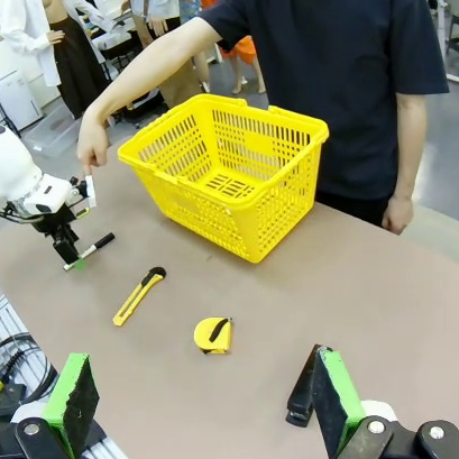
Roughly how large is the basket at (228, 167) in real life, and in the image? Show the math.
Actual size ≈ 36.9 cm
Edges: (156, 121), (312, 206)
Size in the image = √((312 − 156)² + (206 − 121)²) = 178 px
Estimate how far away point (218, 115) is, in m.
0.87
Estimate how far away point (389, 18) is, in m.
0.60
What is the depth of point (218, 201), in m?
0.62
